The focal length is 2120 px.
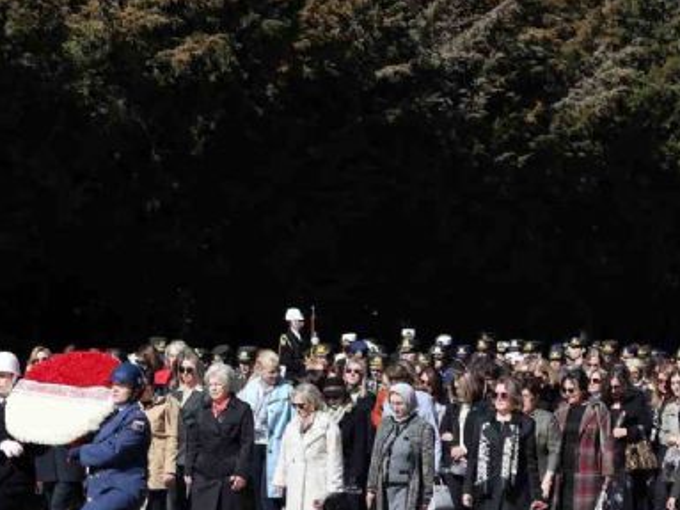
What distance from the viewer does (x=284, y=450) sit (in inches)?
723

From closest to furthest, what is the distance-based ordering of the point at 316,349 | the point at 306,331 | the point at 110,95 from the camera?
the point at 316,349
the point at 110,95
the point at 306,331

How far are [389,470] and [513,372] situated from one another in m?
3.14

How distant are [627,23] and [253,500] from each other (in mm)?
36890

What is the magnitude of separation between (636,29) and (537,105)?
39.3 feet

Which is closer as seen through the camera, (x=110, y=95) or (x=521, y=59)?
(x=110, y=95)

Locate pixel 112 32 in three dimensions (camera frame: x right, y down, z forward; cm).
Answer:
(-332, -325, 3139)

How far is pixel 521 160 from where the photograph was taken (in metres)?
42.5

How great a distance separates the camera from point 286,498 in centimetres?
1868

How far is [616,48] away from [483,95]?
10.3 m

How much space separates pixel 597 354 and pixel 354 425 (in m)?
7.36

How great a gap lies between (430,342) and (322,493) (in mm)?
24948

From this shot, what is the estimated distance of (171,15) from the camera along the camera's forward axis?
32.9m

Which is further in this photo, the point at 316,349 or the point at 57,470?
the point at 316,349

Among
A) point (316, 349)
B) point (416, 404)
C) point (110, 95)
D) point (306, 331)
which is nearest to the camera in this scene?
point (416, 404)

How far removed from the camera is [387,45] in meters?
38.6

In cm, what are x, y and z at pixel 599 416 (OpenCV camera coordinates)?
(246, 153, 2003)

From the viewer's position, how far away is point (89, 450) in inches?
577

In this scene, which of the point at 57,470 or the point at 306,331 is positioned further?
the point at 306,331

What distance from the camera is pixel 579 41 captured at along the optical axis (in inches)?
1843

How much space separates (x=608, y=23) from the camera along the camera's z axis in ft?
165

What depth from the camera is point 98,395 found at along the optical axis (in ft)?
49.1

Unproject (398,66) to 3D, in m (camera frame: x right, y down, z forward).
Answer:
(1.05, -3.37, 38.04)
